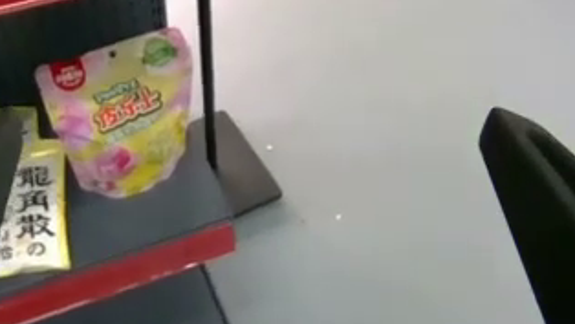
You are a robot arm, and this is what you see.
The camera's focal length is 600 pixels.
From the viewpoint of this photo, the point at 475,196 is 62 in away.
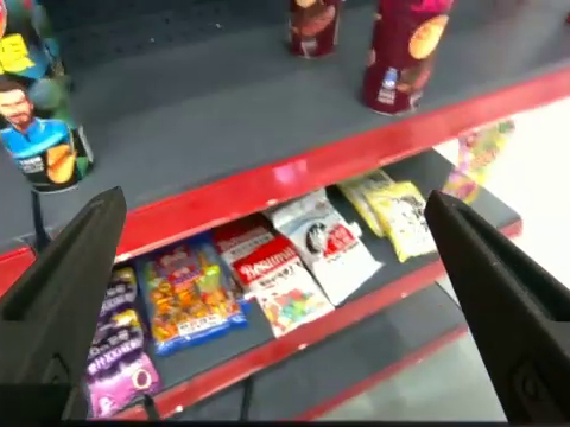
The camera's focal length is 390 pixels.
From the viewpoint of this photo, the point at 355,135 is 16 in away.
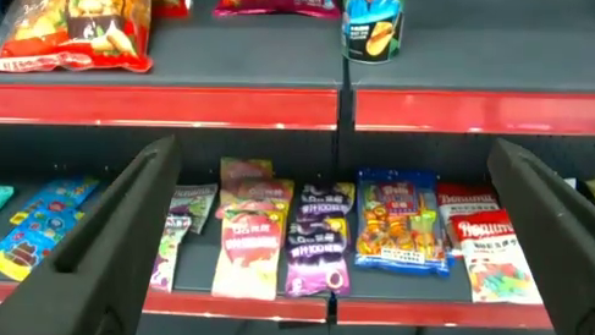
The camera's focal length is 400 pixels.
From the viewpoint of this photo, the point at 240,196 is 32 in away.
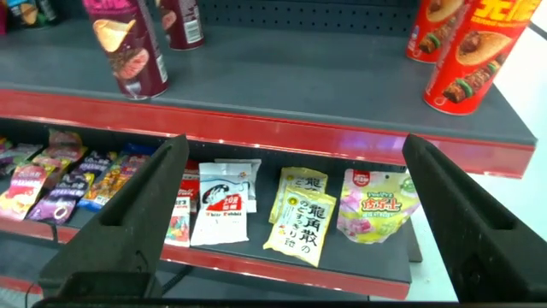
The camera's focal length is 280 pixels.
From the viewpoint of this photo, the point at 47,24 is 24 in away.
